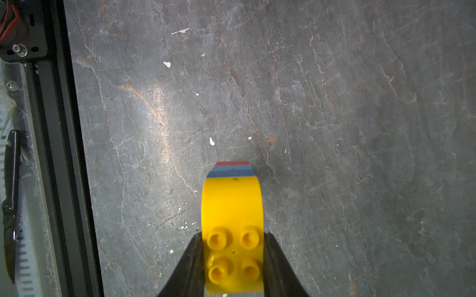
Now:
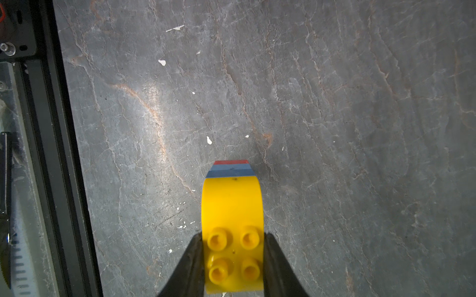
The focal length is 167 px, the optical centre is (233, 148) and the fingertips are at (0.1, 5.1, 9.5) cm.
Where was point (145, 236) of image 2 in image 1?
[146, 236]
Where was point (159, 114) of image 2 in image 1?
[163, 115]
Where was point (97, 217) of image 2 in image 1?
[100, 216]
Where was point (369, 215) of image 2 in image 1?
[373, 221]
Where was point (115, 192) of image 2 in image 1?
[119, 191]
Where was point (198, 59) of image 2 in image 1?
[203, 61]
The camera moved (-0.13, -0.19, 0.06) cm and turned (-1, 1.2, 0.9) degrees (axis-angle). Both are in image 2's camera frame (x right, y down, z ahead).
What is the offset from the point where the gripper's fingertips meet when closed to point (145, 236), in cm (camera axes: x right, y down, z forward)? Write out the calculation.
Same point in image 1: (146, 236)
Lens distortion: small
Corrected for the turn = (146, 236) rotated by (1, -1.2, -0.9) degrees = (144, 235)
Shift in x = 144 - 145 = -1 px, too small to triangulate
Estimated depth ≈ 24.9 cm
Right of the camera ≈ -13.1 cm
Down from the camera ≈ 12.4 cm
From the fingertips = (right, down, depth) - fingertips = (-13.1, 12.4, 24.9) - (0.1, 5.1, 9.5) = (-13.2, 7.3, 15.4) cm
Would closing now pinch that exact spot? no
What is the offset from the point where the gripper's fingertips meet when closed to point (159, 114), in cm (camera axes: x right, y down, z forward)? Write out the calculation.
Same point in image 1: (163, 115)
Lens distortion: small
Corrected for the turn = (163, 115) rotated by (1, -1.2, -0.9) degrees = (158, 113)
Shift in x = 158 - 159 = -1 px, too small to triangulate
Estimated depth ≈ 23.2 cm
Right of the camera ≈ -10.2 cm
Down from the camera ≈ -4.4 cm
From the fingertips = (right, down, depth) - fingertips = (-10.2, -4.4, 23.2) - (0.1, 5.1, 9.5) = (-10.3, -9.5, 13.7) cm
Would closing now pinch that exact spot? no
